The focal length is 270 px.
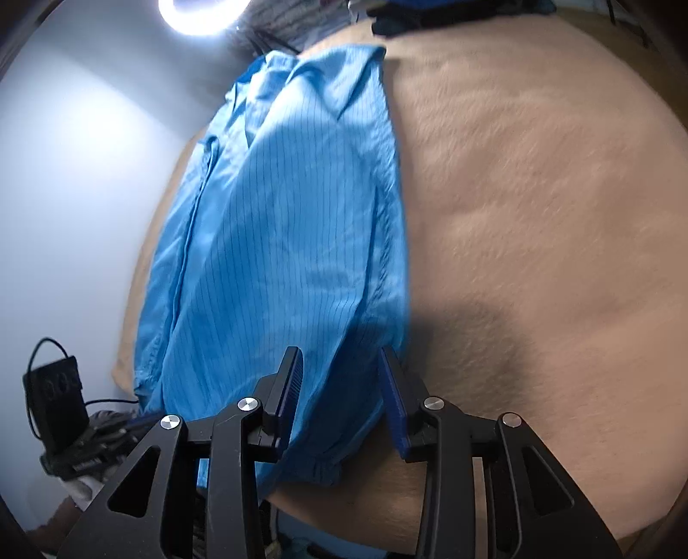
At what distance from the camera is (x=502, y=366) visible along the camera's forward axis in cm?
10.3

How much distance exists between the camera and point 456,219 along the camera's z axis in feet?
0.455

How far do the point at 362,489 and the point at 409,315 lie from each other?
10.5cm

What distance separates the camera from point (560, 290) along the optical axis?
0.307 ft

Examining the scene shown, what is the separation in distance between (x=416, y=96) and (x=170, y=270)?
392 mm

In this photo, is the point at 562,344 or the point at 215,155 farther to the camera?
the point at 215,155

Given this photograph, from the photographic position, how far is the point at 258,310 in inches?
6.12

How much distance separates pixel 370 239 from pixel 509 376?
10.4 cm

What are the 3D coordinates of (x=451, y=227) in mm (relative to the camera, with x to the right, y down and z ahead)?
(63, -36, 139)

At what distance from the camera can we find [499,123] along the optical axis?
0.132 meters

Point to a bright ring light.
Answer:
(201, 15)

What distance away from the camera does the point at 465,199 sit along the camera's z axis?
0.138m

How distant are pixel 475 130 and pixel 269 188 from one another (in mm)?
151

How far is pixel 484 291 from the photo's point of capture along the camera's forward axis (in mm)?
119

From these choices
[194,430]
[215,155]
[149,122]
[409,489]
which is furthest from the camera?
[149,122]

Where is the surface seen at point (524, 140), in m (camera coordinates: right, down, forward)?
(0.119, -0.096, 0.119)

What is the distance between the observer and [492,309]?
0.114m

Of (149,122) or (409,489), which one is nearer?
(409,489)
